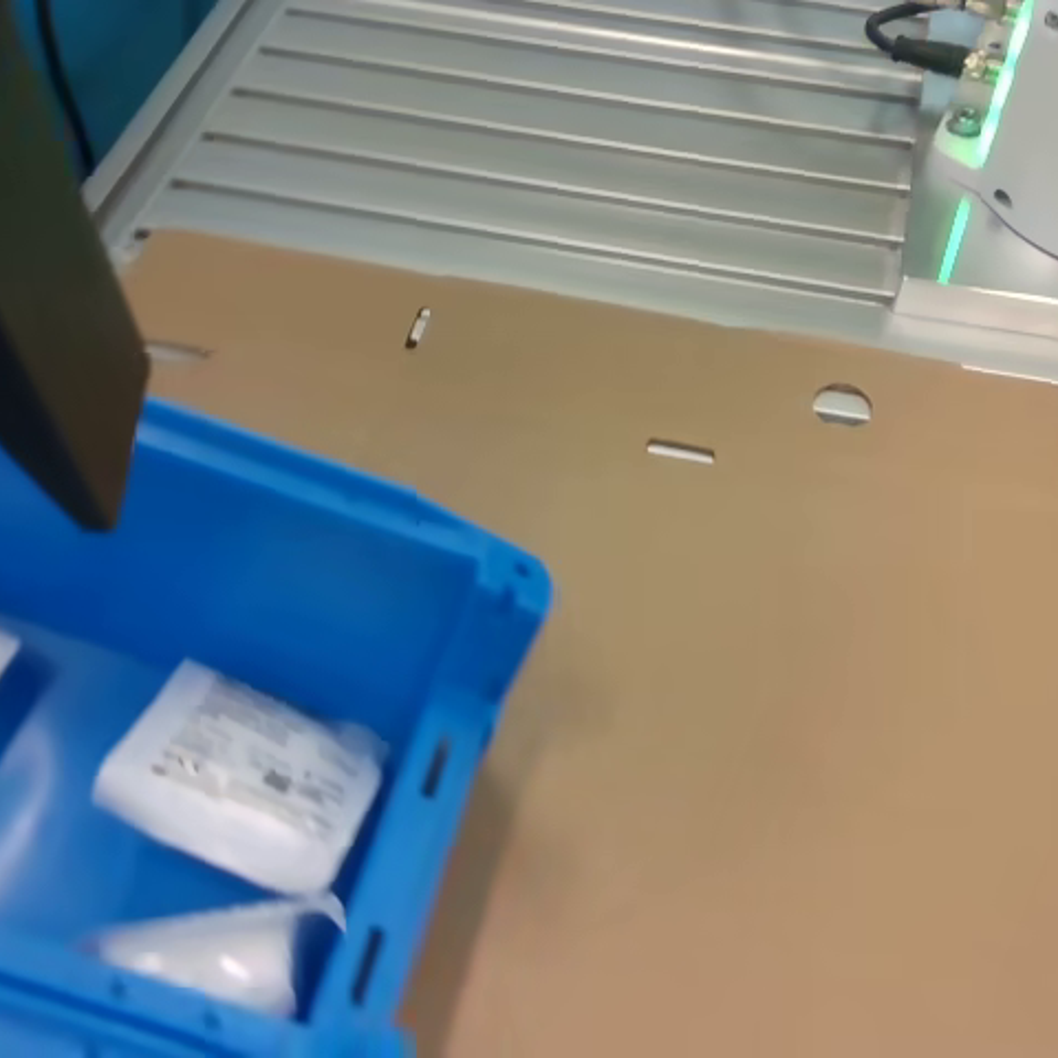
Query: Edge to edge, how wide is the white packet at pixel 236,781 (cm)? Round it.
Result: Around 7 centimetres
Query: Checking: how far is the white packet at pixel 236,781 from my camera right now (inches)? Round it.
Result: Around 15 inches
